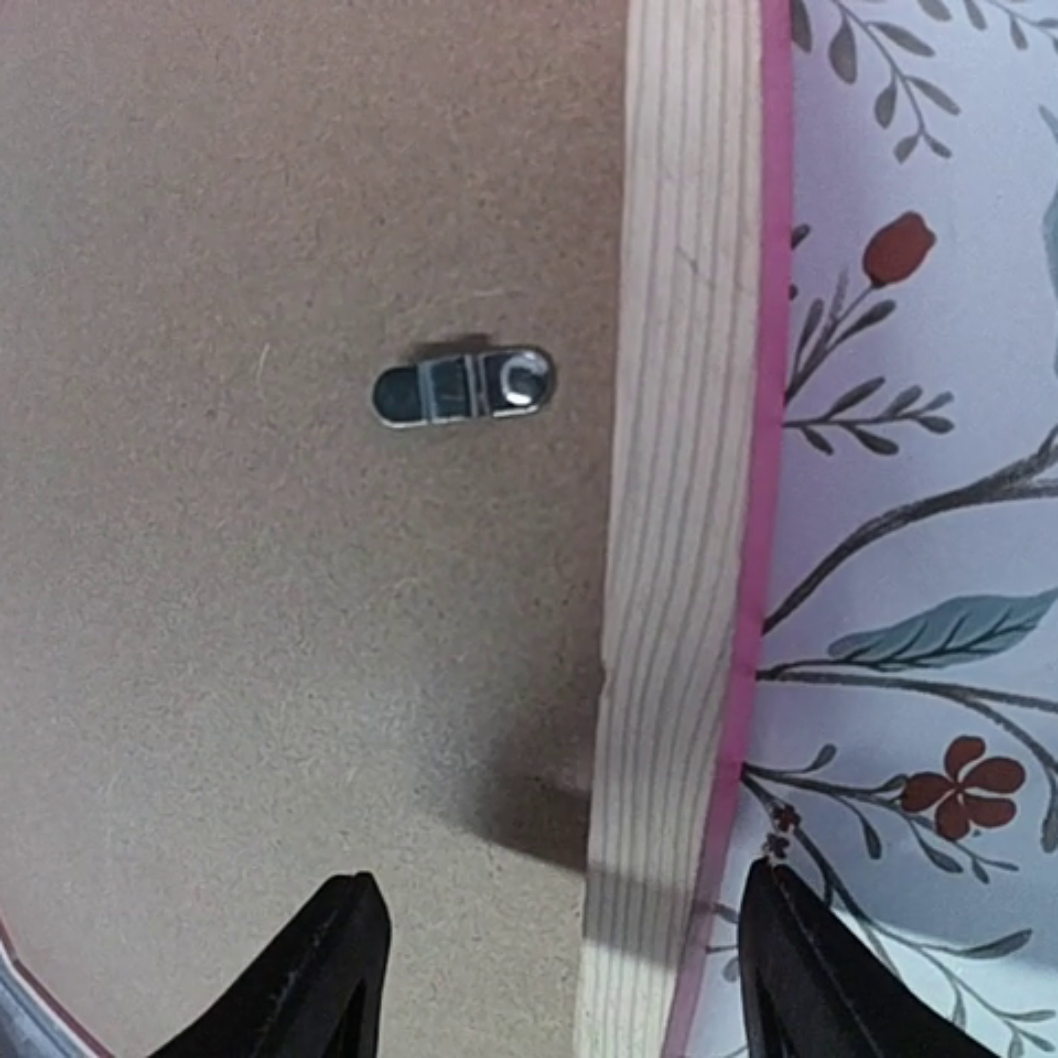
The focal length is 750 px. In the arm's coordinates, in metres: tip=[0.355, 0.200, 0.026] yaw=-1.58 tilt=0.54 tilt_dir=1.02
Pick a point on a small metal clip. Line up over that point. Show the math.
Small metal clip: pixel (483, 380)
Where the gripper would land: (579, 884)
Error right in the picture ≈ -0.012 m
Error up in the picture ≈ 0.069 m
Picture right, in the arm's axes = (cos(yaw), sin(yaw)) = (cos(-1.58), sin(-1.58)) = (-0.009, -1.000)
Picture up, in the arm's axes = (-sin(yaw), cos(yaw)) = (1.000, -0.009)
Move = error right · picture right + error up · picture up = -0.012 · (-0.009, -1.000) + 0.069 · (1.000, -0.009) = (0.069, 0.011) m
Goal = tip + move = (0.355, 0.200) + (0.069, 0.011) = (0.424, 0.211) m
Length of the move = √(0.069² + 0.011²) = 0.070 m
Lined up before moving (within 0.02 m)? 0.070 ≥ 0.02, so no
